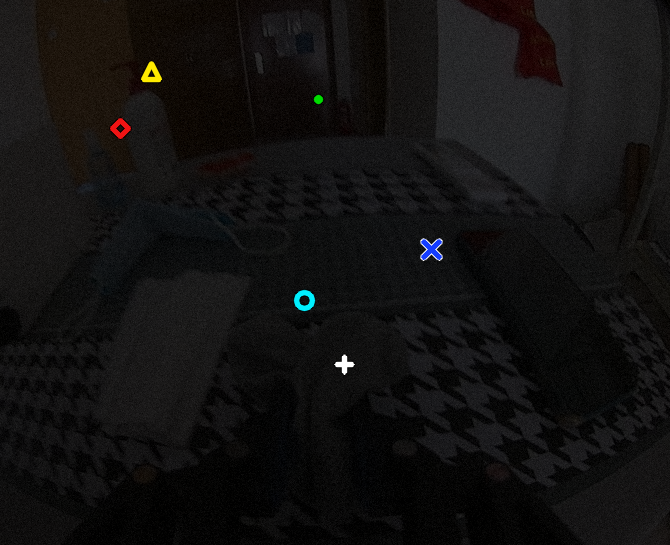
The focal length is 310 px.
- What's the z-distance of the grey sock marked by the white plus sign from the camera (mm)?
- Maybe 105 millimeters.
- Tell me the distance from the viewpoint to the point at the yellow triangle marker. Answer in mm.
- About 1079 millimeters from the camera.
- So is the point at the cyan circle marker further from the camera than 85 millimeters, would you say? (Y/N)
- Y
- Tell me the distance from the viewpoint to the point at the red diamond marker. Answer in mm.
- Maybe 1101 millimeters.
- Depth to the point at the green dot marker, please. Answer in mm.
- About 3322 millimeters from the camera.
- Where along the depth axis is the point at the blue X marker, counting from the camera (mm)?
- Maybe 229 millimeters.
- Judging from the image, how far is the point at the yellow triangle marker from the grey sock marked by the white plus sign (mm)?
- I get 1676 millimeters.
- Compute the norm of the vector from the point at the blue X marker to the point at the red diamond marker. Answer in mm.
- About 1550 millimeters, straight-line.
